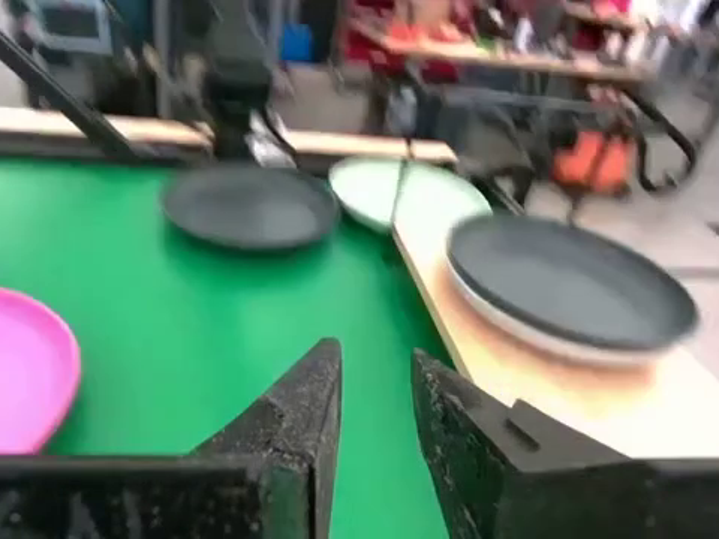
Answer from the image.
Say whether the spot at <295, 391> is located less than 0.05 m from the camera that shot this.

no

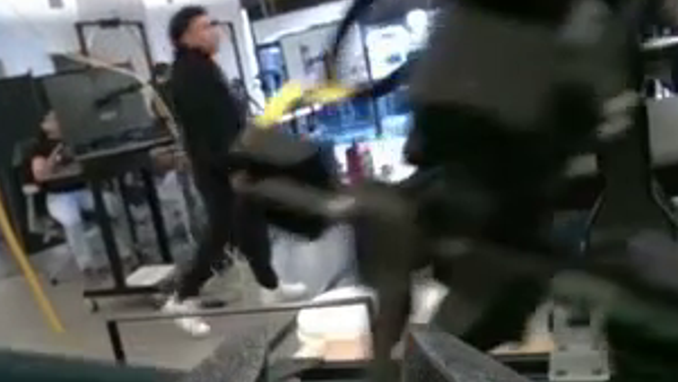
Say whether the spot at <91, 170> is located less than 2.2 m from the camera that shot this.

no

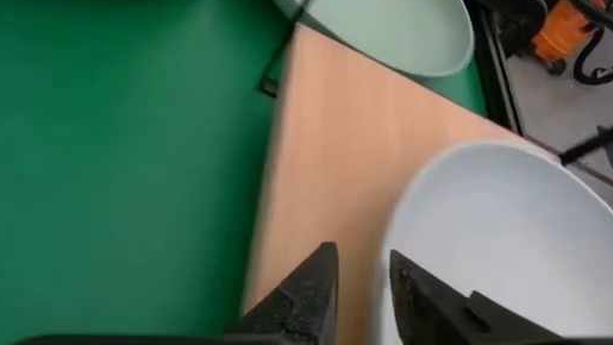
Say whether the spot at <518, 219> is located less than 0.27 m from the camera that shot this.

yes

